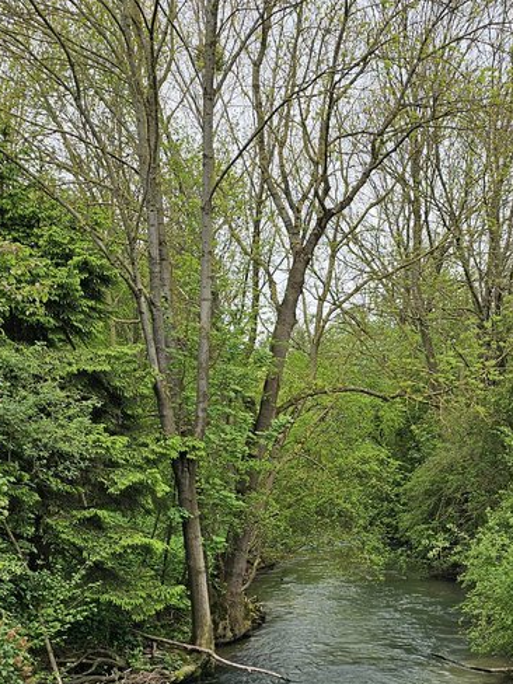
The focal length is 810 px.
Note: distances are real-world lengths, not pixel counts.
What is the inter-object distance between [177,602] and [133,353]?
4.70 m

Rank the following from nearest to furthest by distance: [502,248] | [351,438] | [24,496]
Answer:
1. [24,496]
2. [351,438]
3. [502,248]

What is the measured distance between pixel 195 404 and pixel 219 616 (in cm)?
460

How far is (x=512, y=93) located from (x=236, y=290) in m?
7.76

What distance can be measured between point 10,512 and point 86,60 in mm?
8805

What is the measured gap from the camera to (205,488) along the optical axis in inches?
616

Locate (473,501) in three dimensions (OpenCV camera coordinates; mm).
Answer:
(5730, 4224, 20753)

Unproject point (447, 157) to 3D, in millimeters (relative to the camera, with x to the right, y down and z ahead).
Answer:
(5852, -5438, 25303)

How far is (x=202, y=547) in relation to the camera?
14894 mm

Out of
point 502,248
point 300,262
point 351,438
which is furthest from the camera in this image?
point 502,248

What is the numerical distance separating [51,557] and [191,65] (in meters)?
11.2

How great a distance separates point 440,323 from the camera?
849 inches

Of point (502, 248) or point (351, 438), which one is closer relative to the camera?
point (351, 438)

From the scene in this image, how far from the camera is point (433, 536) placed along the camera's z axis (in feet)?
68.1

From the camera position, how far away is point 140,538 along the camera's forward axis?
12797 mm

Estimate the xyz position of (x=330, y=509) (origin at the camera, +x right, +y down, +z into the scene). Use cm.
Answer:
(173, 395, 1859)

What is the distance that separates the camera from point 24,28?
52.0 ft

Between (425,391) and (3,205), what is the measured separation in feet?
27.4

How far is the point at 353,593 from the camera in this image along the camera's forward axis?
2133cm

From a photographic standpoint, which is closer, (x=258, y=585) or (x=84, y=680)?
(x=84, y=680)

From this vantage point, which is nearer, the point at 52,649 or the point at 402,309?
the point at 52,649

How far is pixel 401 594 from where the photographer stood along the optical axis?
68.8 feet

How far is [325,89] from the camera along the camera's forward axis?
57.8 ft
